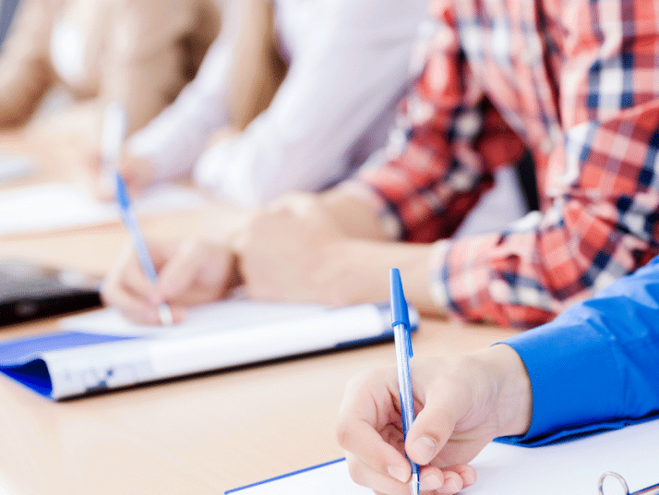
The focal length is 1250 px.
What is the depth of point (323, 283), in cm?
114.4
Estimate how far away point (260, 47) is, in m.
1.70
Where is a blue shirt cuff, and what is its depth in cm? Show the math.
Location: (568, 380)
Endpoints: (557, 319), (579, 433)
Apparent size = sqrt((579 - 557)^2 + (433 - 319)^2) = 116 px
True size: about 7.9 cm
Distance from the camera = focal length * true size / apparent size = 1250 * 7.9 / 116 = 85.1 cm
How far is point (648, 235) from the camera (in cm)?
100.8
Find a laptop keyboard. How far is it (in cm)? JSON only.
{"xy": [13, 282], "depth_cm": 117.0}
